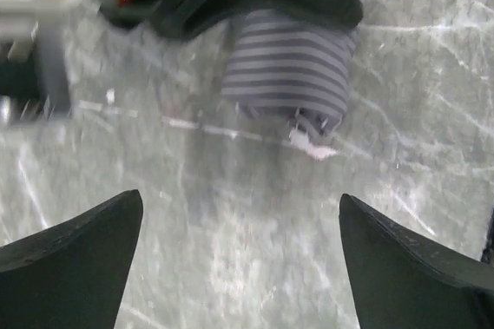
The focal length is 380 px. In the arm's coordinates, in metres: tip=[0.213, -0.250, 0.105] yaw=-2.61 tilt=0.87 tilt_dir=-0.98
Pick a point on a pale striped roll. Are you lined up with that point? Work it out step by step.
Pale striped roll: pixel (285, 79)
Going straight down, the gripper lands at: (256, 181)
Gap right in the image ~ 0.018 m
Gap up in the image ~ 0.056 m
Image right, in the arm's axes = (cos(yaw), sin(yaw)) = (cos(-2.61), sin(-2.61)) = (-0.862, -0.507)
Image up, in the arm's axes = (-sin(yaw), cos(yaw)) = (0.507, -0.862)
Move = gap right * image right + gap up * image up = 0.018 * (-0.862, -0.507) + 0.056 * (0.507, -0.862) = (0.013, -0.057) m
New position = tip + move = (0.213, -0.250) + (0.013, -0.057) = (0.226, -0.307) m
Length of the move = sqrt(0.013**2 + (-0.057)**2) = 0.058 m
Lined up (within 0.02 m)? 0.058 >= 0.02, so no
